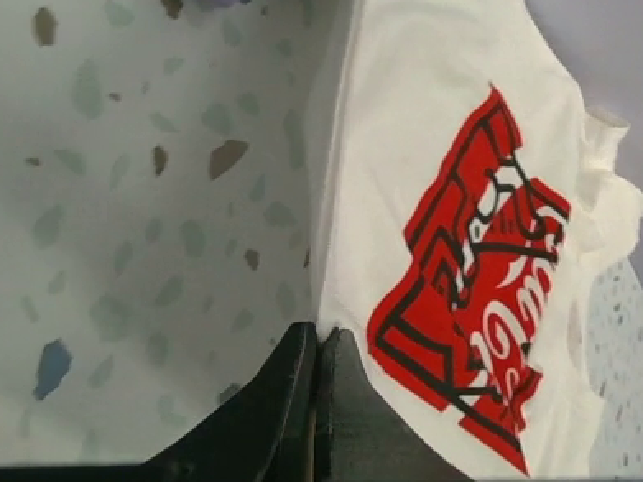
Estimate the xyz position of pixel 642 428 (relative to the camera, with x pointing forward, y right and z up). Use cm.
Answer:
(82.1, 42.3, -24.7)

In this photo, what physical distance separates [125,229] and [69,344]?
0.049 m

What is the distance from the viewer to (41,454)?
0.780 feet

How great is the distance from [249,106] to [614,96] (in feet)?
1.393

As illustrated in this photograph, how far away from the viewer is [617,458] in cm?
74.4

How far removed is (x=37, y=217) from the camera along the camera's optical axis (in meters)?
0.234

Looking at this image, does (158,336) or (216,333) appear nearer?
(158,336)

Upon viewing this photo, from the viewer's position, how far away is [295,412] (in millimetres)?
94

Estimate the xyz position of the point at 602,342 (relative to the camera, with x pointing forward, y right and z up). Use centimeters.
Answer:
(69.2, 31.1, -11.3)

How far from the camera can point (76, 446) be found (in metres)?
0.247

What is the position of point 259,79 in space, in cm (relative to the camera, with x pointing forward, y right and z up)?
(30.9, -3.0, 7.8)

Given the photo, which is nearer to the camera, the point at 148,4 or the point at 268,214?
the point at 148,4

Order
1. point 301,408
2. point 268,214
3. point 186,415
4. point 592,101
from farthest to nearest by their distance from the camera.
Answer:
point 592,101
point 268,214
point 186,415
point 301,408

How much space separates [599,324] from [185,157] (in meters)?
0.560

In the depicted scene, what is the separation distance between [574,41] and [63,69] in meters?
0.459

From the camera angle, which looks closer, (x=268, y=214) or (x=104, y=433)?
(x=104, y=433)

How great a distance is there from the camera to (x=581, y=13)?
0.522 meters

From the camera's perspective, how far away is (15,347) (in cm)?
23.0

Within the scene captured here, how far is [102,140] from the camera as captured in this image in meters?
0.252

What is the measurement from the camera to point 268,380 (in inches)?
4.22

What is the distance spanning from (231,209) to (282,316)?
0.063 meters

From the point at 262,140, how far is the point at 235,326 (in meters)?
0.090

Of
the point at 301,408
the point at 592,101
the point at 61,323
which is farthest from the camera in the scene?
the point at 592,101
